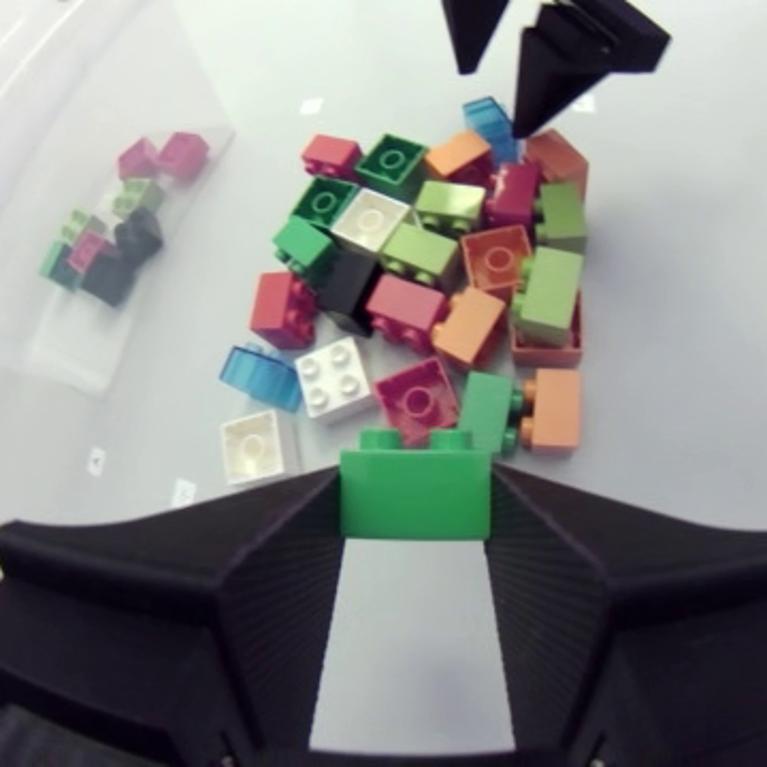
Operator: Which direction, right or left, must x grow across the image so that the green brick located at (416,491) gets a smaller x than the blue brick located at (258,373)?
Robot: Left
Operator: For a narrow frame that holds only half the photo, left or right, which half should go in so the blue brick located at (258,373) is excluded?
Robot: Right
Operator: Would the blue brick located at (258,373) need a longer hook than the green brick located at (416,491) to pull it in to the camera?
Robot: Yes
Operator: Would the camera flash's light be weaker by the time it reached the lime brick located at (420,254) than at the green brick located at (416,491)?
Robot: Yes
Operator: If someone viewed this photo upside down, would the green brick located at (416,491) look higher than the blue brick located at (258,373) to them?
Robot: Yes
